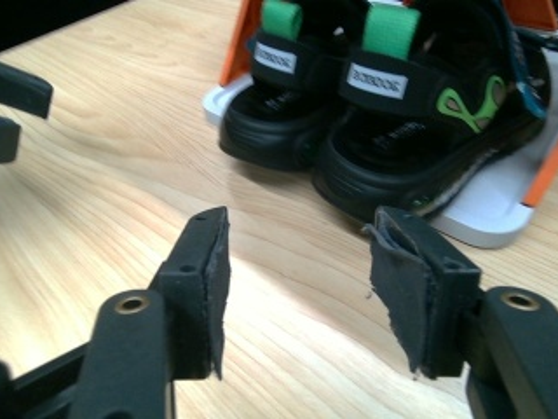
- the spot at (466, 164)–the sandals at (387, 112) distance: 5.6 cm
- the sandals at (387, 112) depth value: 17.3 cm
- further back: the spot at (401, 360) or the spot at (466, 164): The spot at (466, 164)
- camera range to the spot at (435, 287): 7.4 cm
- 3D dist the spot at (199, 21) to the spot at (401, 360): 42.8 cm
